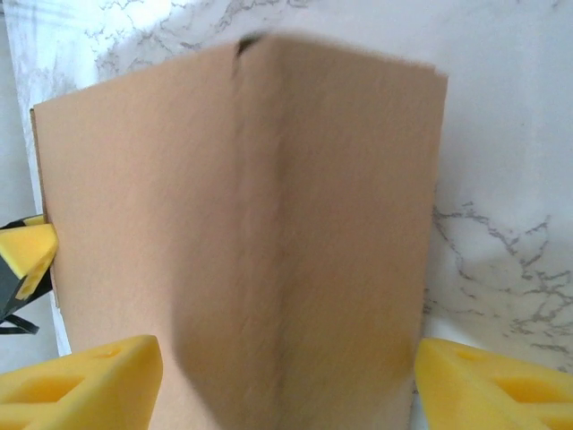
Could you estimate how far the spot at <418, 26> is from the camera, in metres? 0.098 m.
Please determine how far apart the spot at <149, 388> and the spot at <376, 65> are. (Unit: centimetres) 8.9 cm.
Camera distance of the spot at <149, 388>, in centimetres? 8.7 cm.
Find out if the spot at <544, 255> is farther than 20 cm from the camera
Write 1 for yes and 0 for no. 0
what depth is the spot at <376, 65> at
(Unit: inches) 2.5 in.
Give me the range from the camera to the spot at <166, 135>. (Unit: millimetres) 80 mm.
